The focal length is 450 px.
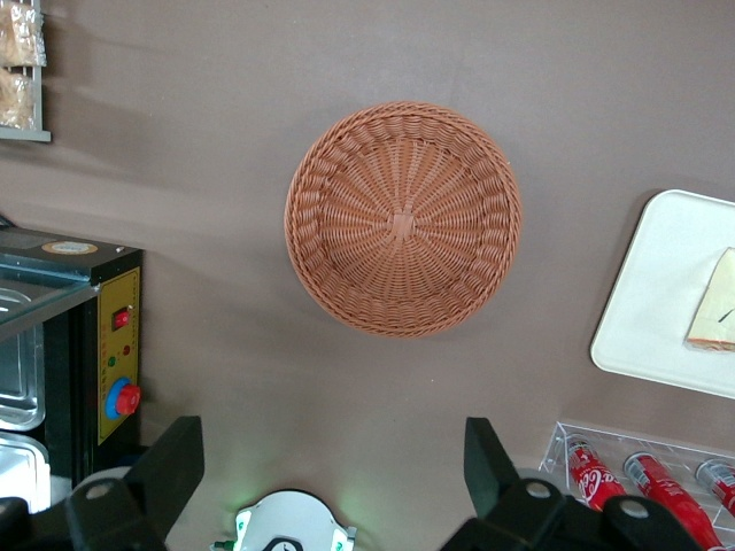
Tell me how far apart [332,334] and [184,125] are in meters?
0.348

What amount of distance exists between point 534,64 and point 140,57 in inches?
19.52

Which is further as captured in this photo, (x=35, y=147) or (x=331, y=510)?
(x=331, y=510)

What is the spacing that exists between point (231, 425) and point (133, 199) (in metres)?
0.370

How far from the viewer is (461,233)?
59.6cm

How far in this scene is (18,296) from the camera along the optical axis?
47.4 centimetres

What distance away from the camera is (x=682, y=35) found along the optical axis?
0.533 m

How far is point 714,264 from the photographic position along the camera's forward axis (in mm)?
605

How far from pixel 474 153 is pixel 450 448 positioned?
0.448 metres

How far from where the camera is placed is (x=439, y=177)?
1.895 feet

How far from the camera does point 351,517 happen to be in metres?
0.745

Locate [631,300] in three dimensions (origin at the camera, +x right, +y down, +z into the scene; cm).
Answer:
(36.6, 2.6, 62.3)

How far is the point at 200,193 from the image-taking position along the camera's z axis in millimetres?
607

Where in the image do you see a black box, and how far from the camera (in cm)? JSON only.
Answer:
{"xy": [116, 369], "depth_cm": 60.2}

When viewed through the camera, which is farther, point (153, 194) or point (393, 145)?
point (153, 194)

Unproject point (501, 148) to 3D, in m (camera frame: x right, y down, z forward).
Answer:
(0.169, -0.172, 0.575)

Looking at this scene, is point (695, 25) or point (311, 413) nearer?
point (695, 25)

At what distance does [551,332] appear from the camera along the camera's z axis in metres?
0.642
